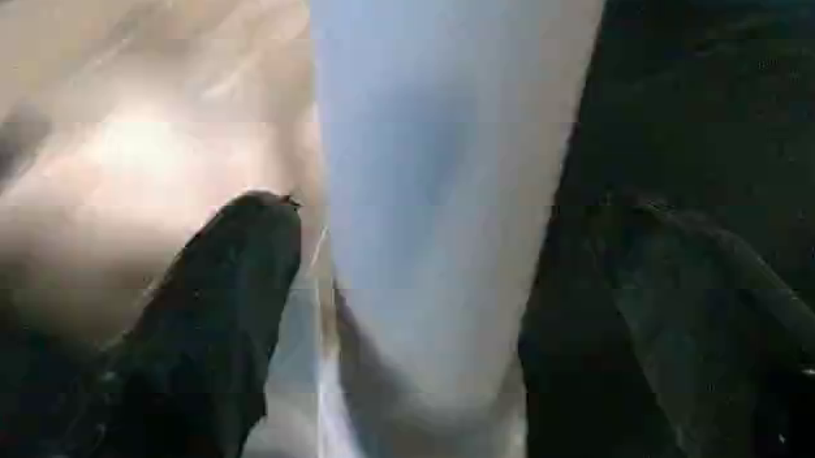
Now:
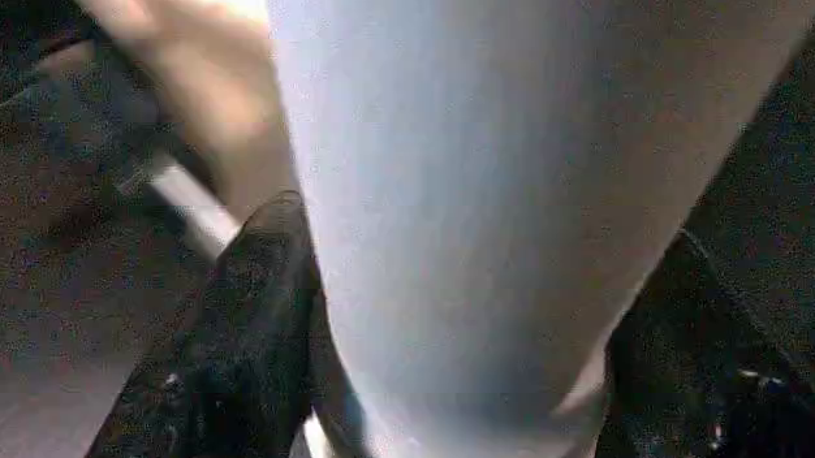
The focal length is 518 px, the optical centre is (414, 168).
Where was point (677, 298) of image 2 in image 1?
on the gripper
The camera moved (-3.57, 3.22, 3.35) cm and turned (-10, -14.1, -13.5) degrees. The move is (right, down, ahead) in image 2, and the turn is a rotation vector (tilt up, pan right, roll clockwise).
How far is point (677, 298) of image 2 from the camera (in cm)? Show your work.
Match in image 1: it moves with the camera, so can't triangulate
Depth by eye ≈ 7.3 cm
